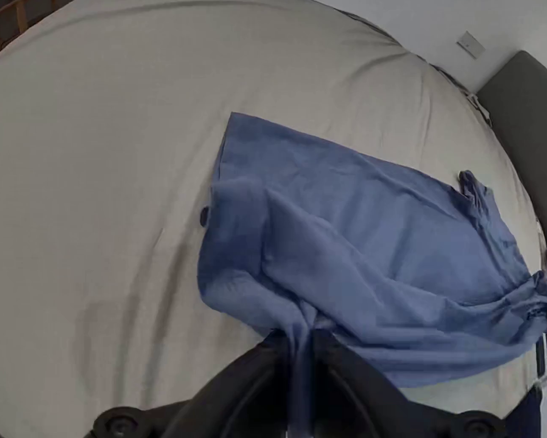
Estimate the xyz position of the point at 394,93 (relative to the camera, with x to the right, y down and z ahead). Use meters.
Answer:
(0.291, -0.317, 0.497)

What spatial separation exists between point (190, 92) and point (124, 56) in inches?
6.79

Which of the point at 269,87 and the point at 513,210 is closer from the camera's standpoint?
the point at 269,87

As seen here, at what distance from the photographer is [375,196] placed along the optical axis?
28.7 centimetres

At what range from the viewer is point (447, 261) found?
0.272 meters

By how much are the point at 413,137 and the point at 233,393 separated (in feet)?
1.683

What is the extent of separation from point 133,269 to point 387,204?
29.3 cm

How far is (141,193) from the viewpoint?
0.714ft

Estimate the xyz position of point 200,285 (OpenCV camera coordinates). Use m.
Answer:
(-0.062, 0.055, 0.193)

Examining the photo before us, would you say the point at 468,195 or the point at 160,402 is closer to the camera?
the point at 160,402

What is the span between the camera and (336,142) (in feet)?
1.026

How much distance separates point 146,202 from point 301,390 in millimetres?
207

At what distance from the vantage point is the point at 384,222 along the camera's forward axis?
0.271 metres

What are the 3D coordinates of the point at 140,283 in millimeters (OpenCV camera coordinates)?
(-114, 53, 183)

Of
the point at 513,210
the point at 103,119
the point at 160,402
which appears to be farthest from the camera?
the point at 513,210

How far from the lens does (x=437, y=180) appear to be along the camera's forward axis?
0.351m

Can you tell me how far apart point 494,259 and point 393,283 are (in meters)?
0.305

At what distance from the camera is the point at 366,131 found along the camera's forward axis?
0.368m

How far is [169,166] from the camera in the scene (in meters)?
0.239

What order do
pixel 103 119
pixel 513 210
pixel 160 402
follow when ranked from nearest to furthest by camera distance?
pixel 160 402, pixel 103 119, pixel 513 210

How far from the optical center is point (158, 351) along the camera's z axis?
0.163 m

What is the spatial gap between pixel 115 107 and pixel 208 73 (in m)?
0.149

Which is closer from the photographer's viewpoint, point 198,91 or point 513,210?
point 198,91
